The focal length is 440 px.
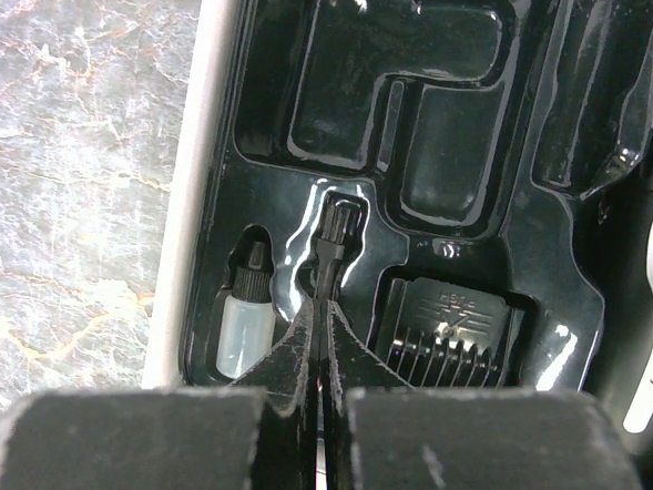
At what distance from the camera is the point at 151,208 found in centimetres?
23.2

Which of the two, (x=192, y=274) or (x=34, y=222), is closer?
(x=192, y=274)

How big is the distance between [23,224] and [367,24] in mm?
225

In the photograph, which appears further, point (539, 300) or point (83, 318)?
point (83, 318)

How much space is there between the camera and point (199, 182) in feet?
0.528

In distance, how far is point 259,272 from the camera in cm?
16.4

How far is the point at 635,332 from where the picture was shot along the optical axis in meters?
0.136

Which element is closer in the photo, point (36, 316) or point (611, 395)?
point (611, 395)

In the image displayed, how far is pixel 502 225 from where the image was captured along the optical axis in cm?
14.2

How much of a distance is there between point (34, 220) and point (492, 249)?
0.252 meters

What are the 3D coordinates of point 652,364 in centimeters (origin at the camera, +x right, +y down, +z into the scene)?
(10.3, 3.8, 13.5)

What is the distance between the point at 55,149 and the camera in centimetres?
24.6

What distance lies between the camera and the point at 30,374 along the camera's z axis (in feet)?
0.854

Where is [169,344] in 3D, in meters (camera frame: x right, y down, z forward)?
(-0.061, 0.038, 0.167)

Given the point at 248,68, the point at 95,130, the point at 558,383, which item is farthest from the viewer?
the point at 95,130

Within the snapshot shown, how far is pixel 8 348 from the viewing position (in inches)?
10.37

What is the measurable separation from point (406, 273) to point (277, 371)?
77mm

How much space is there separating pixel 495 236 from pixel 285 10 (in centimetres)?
11.5

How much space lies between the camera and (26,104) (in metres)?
0.249

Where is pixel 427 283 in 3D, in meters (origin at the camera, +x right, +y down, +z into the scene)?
(0.035, 0.013, 0.151)

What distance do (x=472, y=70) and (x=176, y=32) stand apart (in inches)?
5.88

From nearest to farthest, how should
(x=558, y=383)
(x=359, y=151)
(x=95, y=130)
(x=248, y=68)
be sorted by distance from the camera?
(x=558, y=383) < (x=248, y=68) < (x=359, y=151) < (x=95, y=130)
